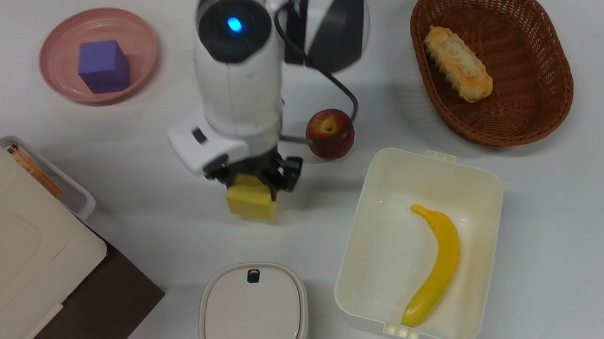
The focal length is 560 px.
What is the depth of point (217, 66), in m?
0.52
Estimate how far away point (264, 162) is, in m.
0.70
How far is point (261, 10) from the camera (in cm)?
53.1
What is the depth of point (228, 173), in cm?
75.9
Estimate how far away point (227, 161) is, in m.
0.64
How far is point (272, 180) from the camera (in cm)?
77.4
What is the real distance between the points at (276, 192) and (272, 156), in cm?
11.9
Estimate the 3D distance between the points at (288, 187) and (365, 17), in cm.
27.4
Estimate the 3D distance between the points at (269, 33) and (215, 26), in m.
0.05
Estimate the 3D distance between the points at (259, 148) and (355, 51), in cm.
15.4
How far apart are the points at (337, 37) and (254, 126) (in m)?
0.13
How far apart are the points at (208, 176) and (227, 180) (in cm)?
2.6
